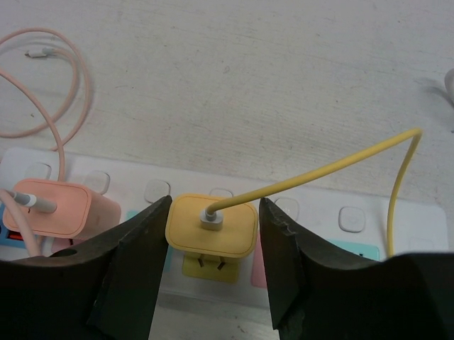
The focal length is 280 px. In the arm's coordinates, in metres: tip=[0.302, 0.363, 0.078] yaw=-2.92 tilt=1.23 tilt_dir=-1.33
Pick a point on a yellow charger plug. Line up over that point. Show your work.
Yellow charger plug: at (215, 244)
Where the gripper would land: (215, 205)
Offset right in the image ≈ 0.001 m
Offset up in the image ≈ -0.023 m
Image right, in the arm's axes = (cos(yaw), sin(yaw)) = (cos(-2.92), sin(-2.92)) = (-0.976, -0.220)
Image up, in the arm's axes = (-sin(yaw), cos(yaw)) = (0.220, -0.976)
Move = offset right × image right + offset up × image up = 0.001 × (-0.976, -0.220) + (-0.023) × (0.220, -0.976) = (-0.006, 0.022) m
New position = tip + move = (0.302, 0.363) + (-0.006, 0.022) = (0.296, 0.385) m
Length of the move = √((-0.006)² + 0.022²) = 0.023 m
Lined up to begin with (within 0.02 m)? 0.023 ≥ 0.02, so no
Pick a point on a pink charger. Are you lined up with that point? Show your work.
Pink charger: at (84, 214)
Where the gripper would land: (215, 205)
Offset right in the image ≈ -0.064 m
Offset up in the image ≈ -0.008 m
Image right, in the arm's axes = (cos(yaw), sin(yaw)) = (cos(-2.92), sin(-2.92)) = (-0.976, -0.220)
Image up, in the arm's axes = (-sin(yaw), cos(yaw)) = (0.220, -0.976)
Move = offset right × image right + offset up × image up = -0.064 × (-0.976, -0.220) + (-0.008) × (0.220, -0.976) = (0.061, 0.022) m
New position = tip + move = (0.302, 0.363) + (0.061, 0.022) = (0.363, 0.385) m
Length of the move = √(0.061² + 0.022²) = 0.065 m
Lined up (within 0.02 m)? 0.065 ≥ 0.02, so no
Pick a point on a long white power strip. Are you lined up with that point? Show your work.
Long white power strip: at (347, 219)
Where the gripper would land: (215, 205)
Offset right in the image ≈ 0.080 m
Offset up in the image ≈ -0.003 m
Image right, in the arm's axes = (cos(yaw), sin(yaw)) = (cos(-2.92), sin(-2.92)) = (-0.976, -0.220)
Image up, in the arm's axes = (-sin(yaw), cos(yaw)) = (0.220, -0.976)
Move = offset right × image right + offset up × image up = 0.080 × (-0.976, -0.220) + (-0.003) × (0.220, -0.976) = (-0.079, -0.015) m
New position = tip + move = (0.302, 0.363) + (-0.079, -0.015) = (0.223, 0.348) m
Length of the move = √((-0.079)² + (-0.015)²) = 0.080 m
Lined up (within 0.02 m)? 0.080 ≥ 0.02, so no
